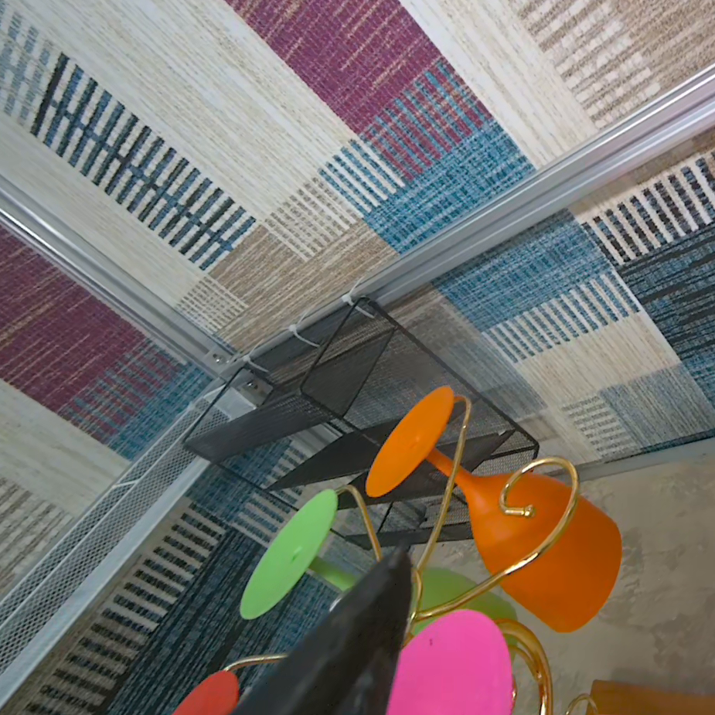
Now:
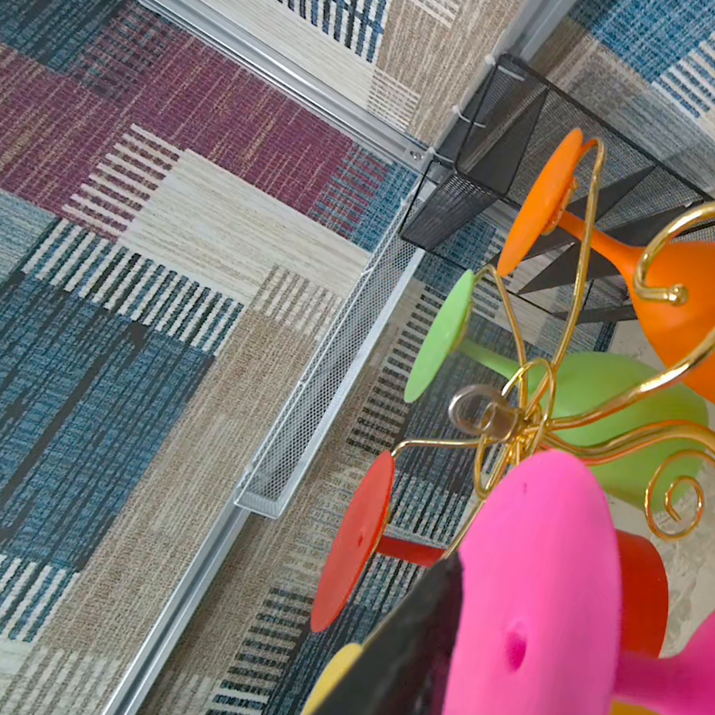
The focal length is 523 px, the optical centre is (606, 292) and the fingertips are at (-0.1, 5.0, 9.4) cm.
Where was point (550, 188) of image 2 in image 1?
[423, 428]
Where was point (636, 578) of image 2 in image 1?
out of view
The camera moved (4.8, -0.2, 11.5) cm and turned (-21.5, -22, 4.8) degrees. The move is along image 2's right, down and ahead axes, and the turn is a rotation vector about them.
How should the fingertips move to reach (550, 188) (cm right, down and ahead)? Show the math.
In image 1: (423, 428)
Lens distortion: small
Without the rotation = (423, 428) rotated by (21.5, 22, -4.8) degrees = (638, 230)
Disparity in x = 638 − 550 = 88 px
Pixels from centre = 638 − 606 = 32 px
Depth = (focal length × move right − pixels from centre × move ahead) ÷ disparity = (523 × 4.8 − 32 × 11.5) ÷ 88 = (2510.4 − 368) ÷ 88 = 2142.4 ÷ 88 = 24.3 cm
Right of the camera ≈ -2.6 cm
Down from the camera ≈ -4.5 cm
Offset = (right, down, depth) − fingertips = (-2.6, -4.5, 24.3) − (-0.1, 5.0, 9.4) = (-2.5, -9.5, 14.9) cm
Would the fingertips close on that exact spot? no
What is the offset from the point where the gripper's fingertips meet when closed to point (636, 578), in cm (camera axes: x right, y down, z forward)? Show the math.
In image 1: out of view, so can't triangulate
Depth ≈ 29.0 cm
Right of the camera ≈ 1.7 cm
Down from the camera ≈ 14.9 cm
Offset = (right, down, depth) − fingertips = (1.7, 14.9, 29.0) − (-0.1, 5.0, 9.4) = (1.8, 9.9, 19.6) cm
Would the fingertips close on that exact spot? no
